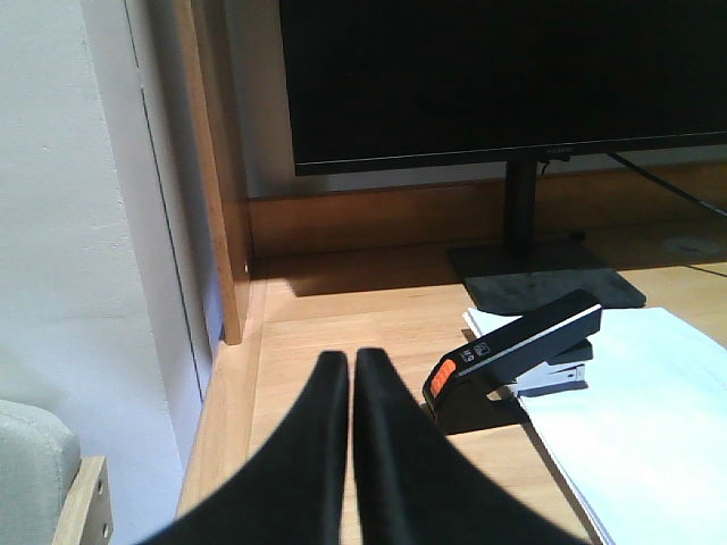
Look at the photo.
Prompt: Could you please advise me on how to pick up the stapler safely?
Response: Grip its body gently, keeping the jaws closed.

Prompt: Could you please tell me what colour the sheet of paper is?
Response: It is white.

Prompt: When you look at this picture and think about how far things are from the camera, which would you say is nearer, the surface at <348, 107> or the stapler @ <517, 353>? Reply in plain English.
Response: Pretty sure it's the stapler @ <517, 353>.

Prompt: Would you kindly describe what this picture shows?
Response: A black stapler rests by some white paper on a wooden desk, with a black monitor standing behind it and dark gripper fingers in the foreground.

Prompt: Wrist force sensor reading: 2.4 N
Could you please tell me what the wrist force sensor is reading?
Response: It reads 2.4 N.

